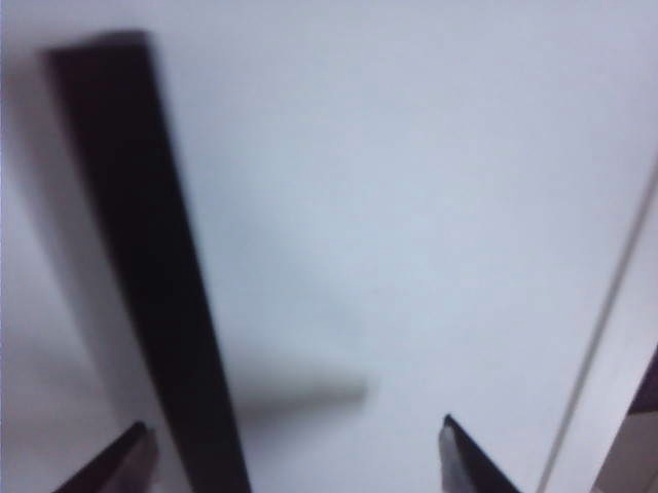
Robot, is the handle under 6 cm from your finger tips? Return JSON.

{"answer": true}

